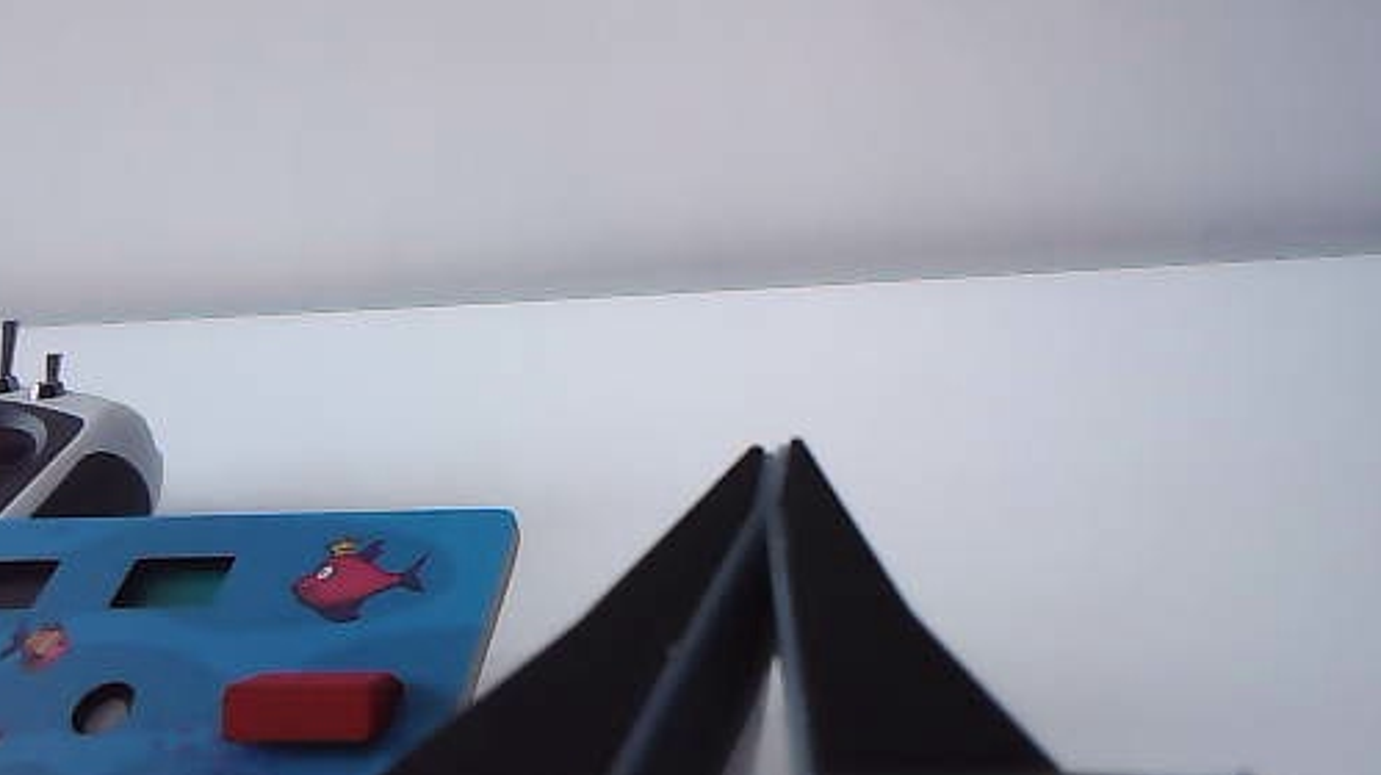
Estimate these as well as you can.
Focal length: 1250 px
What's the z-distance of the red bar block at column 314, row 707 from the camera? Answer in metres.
0.260
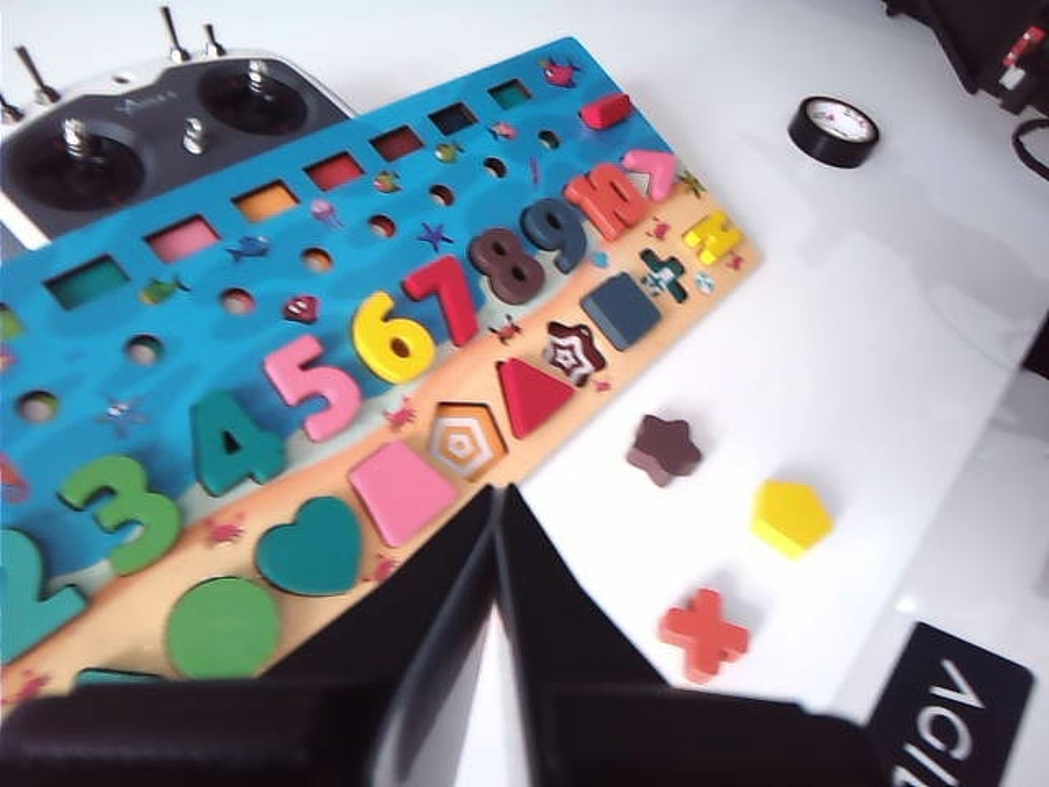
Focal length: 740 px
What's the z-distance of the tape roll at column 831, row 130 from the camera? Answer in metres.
0.612
